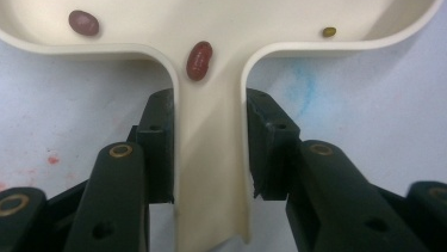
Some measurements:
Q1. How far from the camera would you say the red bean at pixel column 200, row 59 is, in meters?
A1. 0.096 m

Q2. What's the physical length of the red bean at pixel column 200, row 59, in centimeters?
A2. 1.5 cm

